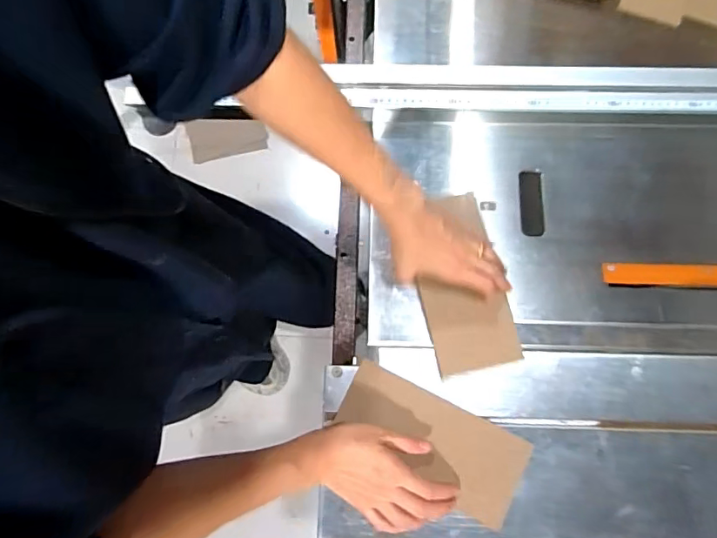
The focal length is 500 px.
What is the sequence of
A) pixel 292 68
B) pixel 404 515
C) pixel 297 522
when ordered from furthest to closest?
pixel 297 522, pixel 404 515, pixel 292 68

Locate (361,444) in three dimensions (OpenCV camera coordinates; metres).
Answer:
(0.004, 0.183, 0.533)

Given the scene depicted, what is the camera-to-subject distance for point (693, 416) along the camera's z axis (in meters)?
0.574

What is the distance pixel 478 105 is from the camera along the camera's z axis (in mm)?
619

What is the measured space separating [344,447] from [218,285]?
0.679ft

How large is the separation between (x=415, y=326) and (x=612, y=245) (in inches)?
10.56

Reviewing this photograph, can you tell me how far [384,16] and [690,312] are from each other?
55.7 cm

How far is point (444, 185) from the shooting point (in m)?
0.639

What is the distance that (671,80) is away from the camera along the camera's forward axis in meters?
0.615

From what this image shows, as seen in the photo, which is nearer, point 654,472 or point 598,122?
point 654,472

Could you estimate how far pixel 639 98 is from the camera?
61.1 cm

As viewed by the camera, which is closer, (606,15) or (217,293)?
(217,293)

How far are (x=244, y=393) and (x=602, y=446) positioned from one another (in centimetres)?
90.9

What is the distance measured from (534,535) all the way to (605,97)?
527 millimetres

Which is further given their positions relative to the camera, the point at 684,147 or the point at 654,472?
the point at 684,147

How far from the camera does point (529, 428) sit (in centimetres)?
58.7

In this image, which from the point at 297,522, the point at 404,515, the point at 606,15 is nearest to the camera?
the point at 404,515

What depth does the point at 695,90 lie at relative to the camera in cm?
60.9

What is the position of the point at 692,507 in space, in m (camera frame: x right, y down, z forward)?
(0.370, 0.262, 0.558)

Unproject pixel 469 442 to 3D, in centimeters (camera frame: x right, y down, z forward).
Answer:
(12.7, 19.7, 57.7)

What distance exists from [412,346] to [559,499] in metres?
0.231

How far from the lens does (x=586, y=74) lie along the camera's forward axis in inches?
24.35

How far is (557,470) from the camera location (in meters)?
0.571
